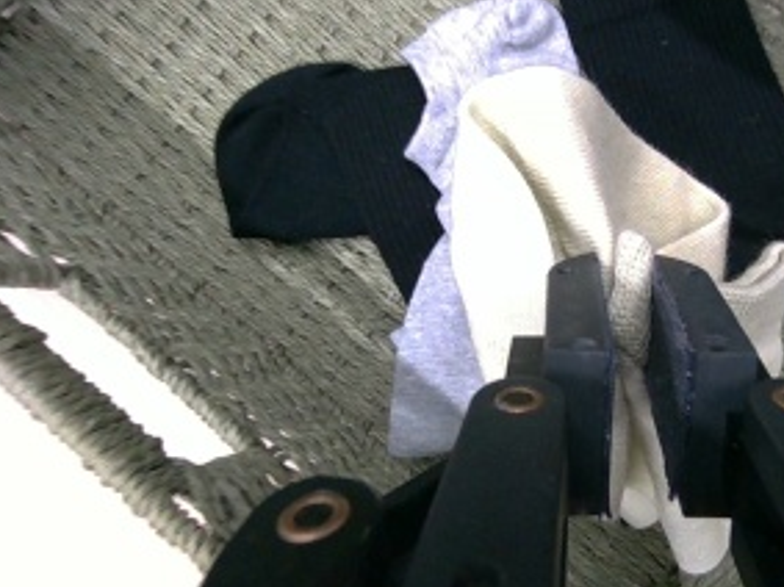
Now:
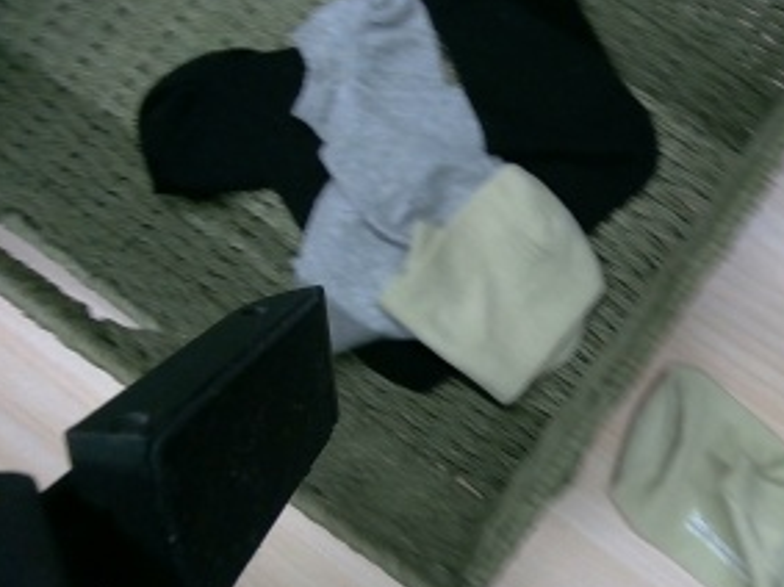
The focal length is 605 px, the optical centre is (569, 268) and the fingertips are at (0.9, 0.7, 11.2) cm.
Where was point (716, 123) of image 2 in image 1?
out of view
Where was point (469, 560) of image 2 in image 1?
out of view
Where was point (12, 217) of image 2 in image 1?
[70, 281]
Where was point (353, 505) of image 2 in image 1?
out of view
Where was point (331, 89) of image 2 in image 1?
[450, 126]
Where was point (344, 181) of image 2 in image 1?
[463, 245]
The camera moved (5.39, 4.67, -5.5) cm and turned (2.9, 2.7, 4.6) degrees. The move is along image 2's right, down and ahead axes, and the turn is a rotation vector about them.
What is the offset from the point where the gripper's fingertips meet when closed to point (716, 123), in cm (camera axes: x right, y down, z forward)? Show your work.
Match in image 1: out of view, so can't triangulate
Depth by eye ≈ 30.9 cm
Right of the camera = (x - centre x) · depth / focal length = (716 - 569) · 30.9 / 605 = 7.5 cm
Down from the camera = (y - centre y) · depth / focal length = (123 - 268) · 30.9 / 605 = -7.4 cm
Offset = (right, down, depth) - fingertips = (7.5, -7.4, 30.9) - (0.9, 0.7, 11.2) = (6.6, -8.1, 19.7) cm
Between the fingers? no
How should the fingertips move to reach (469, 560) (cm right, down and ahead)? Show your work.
Match in image 1: out of view, so can't triangulate
Depth by eye ≈ 21.2 cm
Right of the camera = (x - centre x) · depth / focal length = (469 - 569) · 21.2 / 605 = -3.5 cm
Down from the camera = (y - centre y) · depth / focal length = (560 - 268) · 21.2 / 605 = 10.2 cm
Offset = (right, down, depth) - fingertips = (-3.5, 10.2, 21.2) - (0.9, 0.7, 11.2) = (-4.4, 9.5, 10.0) cm
Between the fingers? no
